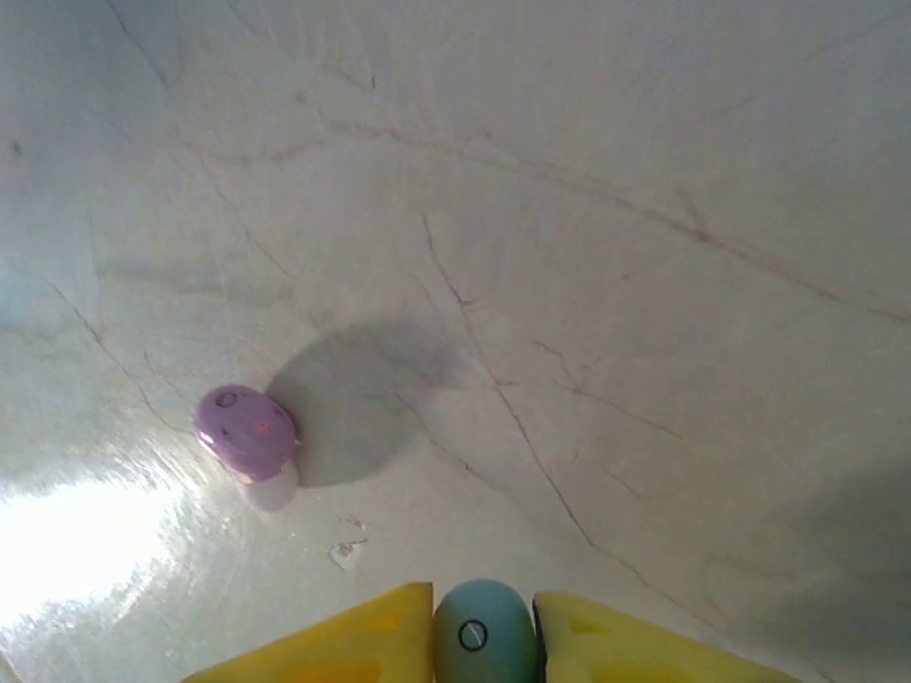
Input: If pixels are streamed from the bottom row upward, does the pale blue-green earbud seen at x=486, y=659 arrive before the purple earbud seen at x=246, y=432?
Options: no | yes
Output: yes
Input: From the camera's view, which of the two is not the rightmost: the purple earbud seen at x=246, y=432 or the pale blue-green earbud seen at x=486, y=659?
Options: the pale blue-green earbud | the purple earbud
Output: the purple earbud
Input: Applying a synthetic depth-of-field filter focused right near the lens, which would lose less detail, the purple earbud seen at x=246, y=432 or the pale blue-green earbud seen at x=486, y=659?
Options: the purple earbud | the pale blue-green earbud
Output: the pale blue-green earbud
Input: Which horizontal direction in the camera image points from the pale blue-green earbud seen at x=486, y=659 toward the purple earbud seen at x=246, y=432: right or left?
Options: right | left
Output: left
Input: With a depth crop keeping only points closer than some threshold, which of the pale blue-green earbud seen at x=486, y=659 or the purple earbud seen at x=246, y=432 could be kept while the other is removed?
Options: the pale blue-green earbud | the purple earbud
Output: the pale blue-green earbud
